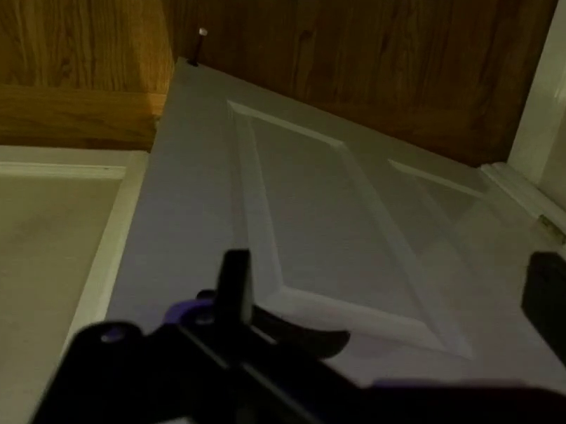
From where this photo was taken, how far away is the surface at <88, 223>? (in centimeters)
94.3
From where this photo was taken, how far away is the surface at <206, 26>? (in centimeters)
110.6
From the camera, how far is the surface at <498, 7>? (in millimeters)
1150
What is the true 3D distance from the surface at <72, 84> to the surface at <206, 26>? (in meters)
0.317
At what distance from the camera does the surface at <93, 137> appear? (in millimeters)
1187
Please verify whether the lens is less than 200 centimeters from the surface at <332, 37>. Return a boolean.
true
